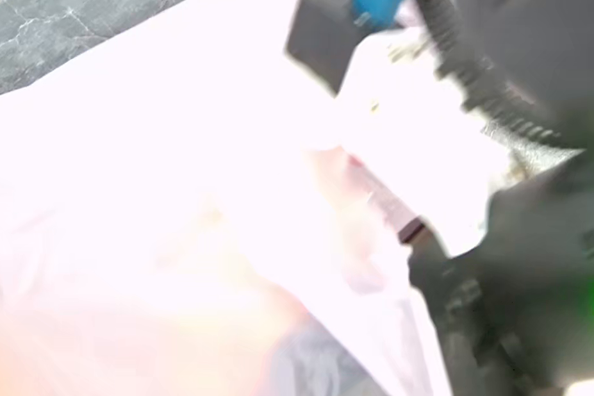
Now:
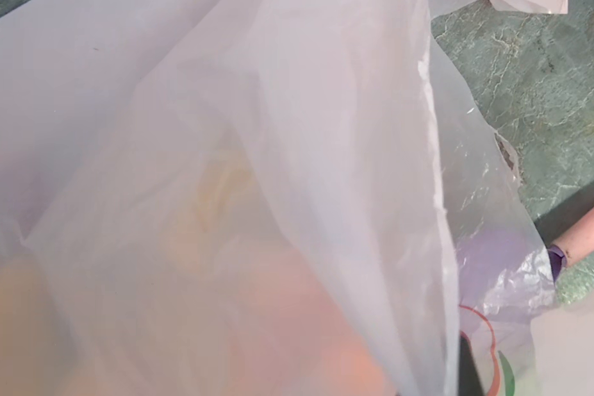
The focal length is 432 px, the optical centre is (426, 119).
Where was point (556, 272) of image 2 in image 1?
hidden
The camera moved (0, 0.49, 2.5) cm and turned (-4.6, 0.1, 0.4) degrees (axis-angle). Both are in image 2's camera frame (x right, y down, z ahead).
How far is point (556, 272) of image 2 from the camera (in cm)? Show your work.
In image 1: hidden, so can't triangulate
Depth ≈ 26.8 cm
